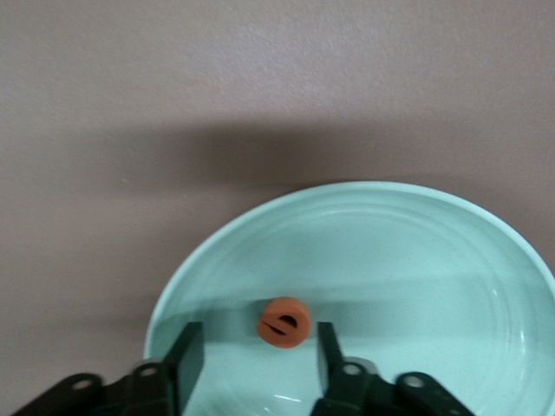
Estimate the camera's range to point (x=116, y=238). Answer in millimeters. about 165 mm
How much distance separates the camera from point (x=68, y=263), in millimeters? about 170 mm
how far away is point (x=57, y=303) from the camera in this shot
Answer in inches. about 7.0 in
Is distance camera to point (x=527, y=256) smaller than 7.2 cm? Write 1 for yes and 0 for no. 0
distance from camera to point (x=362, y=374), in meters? about 0.112 m
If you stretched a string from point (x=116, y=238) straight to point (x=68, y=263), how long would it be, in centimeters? about 3.1 cm
